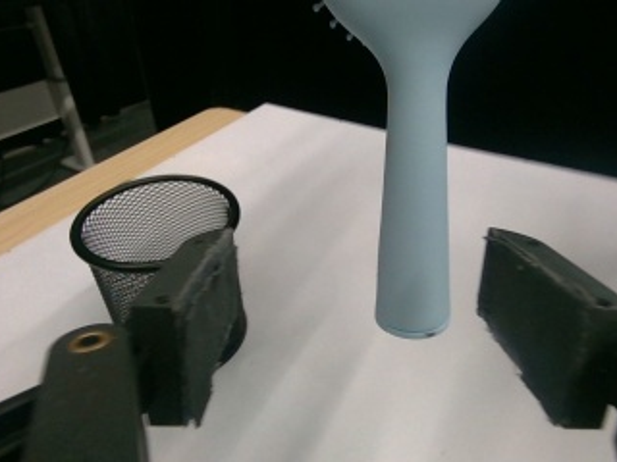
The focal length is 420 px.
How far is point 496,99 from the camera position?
1017mm

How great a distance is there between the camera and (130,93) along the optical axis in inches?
80.21

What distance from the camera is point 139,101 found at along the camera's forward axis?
239.9 cm

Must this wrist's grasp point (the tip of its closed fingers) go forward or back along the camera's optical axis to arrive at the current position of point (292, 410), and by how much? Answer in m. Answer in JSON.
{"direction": "forward", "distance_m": 0.136}

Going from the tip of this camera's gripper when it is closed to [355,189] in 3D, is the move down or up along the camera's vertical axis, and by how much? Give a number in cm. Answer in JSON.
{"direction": "up", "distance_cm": 5.2}

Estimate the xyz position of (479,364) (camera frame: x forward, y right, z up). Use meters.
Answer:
(0.276, 0.115, -0.090)

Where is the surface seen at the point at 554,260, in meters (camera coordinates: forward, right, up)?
(0.080, 0.048, -0.006)

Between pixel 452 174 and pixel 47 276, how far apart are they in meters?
0.411

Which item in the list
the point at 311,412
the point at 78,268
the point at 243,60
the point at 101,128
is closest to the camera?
the point at 311,412

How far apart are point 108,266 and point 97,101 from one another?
1.960m

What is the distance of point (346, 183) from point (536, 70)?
0.767 metres

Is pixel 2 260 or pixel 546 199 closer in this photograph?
pixel 2 260

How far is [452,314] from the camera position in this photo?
31.1 centimetres

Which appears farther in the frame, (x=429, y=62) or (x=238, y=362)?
(x=238, y=362)

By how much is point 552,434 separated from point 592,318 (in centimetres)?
22.6

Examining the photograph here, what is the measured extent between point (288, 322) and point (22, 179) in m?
1.966

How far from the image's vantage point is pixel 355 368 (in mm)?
273

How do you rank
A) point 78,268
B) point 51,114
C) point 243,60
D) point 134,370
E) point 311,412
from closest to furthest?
point 134,370
point 311,412
point 78,268
point 243,60
point 51,114

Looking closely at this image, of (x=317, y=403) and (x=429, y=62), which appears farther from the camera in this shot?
(x=317, y=403)

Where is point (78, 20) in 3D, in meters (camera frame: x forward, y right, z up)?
(1.668, -0.907, 0.833)

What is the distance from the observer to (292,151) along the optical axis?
0.520 meters

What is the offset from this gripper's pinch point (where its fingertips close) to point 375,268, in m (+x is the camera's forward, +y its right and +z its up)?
(0.238, 0.043, -0.024)

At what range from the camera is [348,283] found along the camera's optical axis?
0.337 m

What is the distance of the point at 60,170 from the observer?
1892mm

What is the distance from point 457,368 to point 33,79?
1.905 metres

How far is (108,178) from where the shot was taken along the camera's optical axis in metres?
0.498

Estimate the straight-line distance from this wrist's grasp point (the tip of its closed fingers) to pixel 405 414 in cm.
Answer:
17.5
